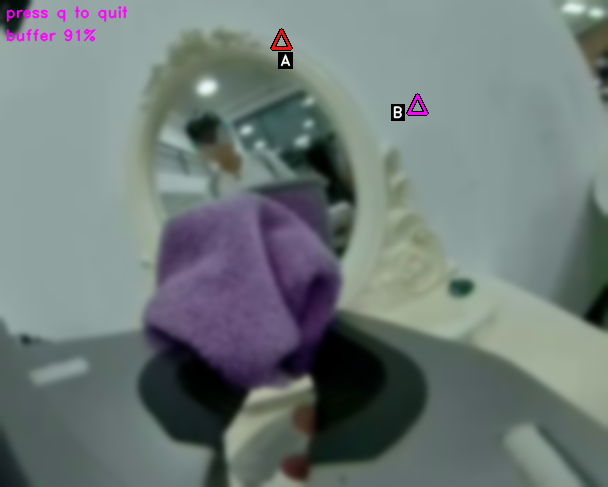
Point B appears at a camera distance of 36 cm.
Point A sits 31 cm from the camera.
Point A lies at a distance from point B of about 32 cm.
